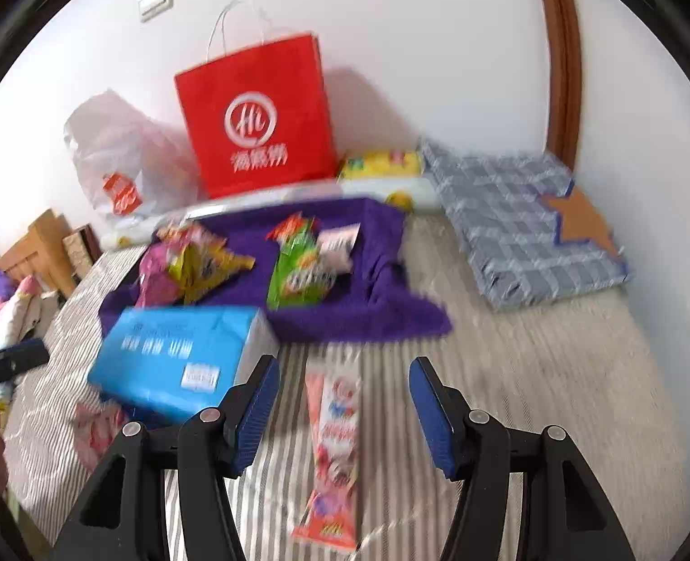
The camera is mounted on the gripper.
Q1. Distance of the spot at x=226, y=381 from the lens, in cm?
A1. About 14.7 centimeters

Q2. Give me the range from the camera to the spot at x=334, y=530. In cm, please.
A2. About 11.2 centimeters

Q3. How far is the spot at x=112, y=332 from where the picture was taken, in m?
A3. About 0.180 meters

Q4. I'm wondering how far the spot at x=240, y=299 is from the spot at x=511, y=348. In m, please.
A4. About 0.265 meters

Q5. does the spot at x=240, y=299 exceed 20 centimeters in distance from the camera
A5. Yes

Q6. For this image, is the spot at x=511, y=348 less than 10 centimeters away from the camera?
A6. No

